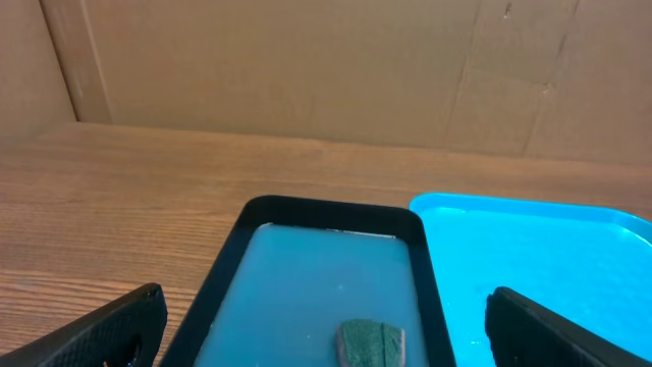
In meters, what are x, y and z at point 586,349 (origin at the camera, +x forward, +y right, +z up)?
(0.061, 0.049, -0.031)

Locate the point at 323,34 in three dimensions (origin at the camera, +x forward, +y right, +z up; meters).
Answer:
(0.522, -0.007, 0.238)

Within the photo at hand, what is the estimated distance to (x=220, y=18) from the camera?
521 mm

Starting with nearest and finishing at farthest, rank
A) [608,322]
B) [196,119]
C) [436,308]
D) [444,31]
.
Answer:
[436,308]
[608,322]
[444,31]
[196,119]

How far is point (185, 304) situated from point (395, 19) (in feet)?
1.560

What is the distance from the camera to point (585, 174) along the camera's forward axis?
0.545 m

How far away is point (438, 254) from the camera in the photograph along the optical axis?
354 mm

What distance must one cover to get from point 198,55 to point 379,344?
1.722 feet

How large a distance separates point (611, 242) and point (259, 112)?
541 mm

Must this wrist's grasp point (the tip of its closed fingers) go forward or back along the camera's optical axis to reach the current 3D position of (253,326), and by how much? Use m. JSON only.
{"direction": "forward", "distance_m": 0.173}

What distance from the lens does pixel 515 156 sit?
1.954ft

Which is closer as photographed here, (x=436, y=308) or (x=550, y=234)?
(x=436, y=308)

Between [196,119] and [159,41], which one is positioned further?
[196,119]

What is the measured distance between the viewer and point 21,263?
31.7 cm

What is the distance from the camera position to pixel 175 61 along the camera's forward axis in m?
0.562

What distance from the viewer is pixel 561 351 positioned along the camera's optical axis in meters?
0.067

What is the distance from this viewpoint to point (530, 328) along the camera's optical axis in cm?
7.6

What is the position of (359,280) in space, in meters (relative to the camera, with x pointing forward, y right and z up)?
(0.315, 0.030, -0.092)

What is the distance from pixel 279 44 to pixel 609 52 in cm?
51.6

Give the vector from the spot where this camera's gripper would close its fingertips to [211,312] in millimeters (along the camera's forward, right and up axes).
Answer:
(170, -93, -69)

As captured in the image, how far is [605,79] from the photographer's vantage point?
1.726 ft

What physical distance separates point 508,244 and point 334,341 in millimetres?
238

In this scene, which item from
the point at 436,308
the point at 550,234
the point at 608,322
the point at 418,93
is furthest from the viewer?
the point at 418,93

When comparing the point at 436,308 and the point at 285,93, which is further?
the point at 285,93

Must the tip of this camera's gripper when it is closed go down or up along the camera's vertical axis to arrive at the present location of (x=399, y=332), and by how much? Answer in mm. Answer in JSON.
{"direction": "down", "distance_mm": 75}

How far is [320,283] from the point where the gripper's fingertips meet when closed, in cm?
22.2

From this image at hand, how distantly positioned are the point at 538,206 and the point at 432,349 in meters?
0.283
